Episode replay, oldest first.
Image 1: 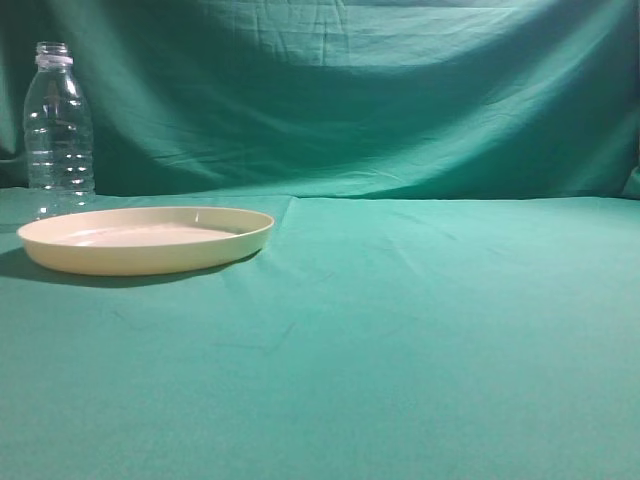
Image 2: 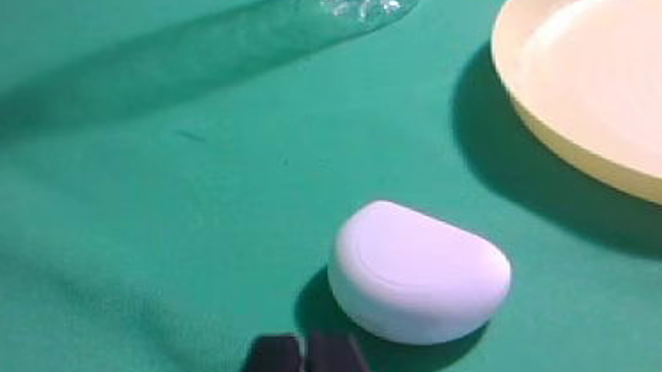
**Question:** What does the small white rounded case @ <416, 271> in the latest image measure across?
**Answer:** 2.2 inches

